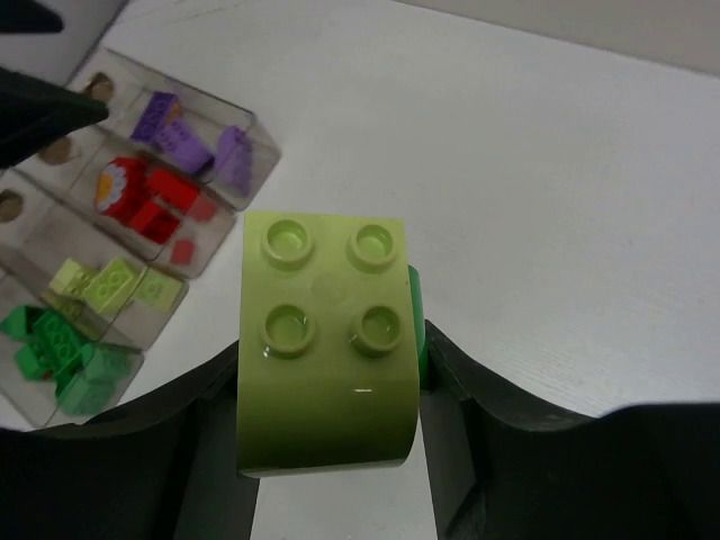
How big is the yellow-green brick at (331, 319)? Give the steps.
Actual size ≈ 5.7 cm
Edges: (326, 469), (335, 216)
Apparent size = √((335 - 326)² + (469 - 216)²) = 253 px
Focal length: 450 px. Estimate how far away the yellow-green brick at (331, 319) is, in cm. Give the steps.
Distance = focal length · actual size / apparent size = 450 · 5.7 / 253 = 10.1 cm
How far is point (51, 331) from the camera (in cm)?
41.8
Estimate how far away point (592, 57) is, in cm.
38.7
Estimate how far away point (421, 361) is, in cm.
11.1
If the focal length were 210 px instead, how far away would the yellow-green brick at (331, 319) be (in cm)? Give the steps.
Distance = focal length · actual size / apparent size = 210 · 5.7 / 253 = 4.7 cm
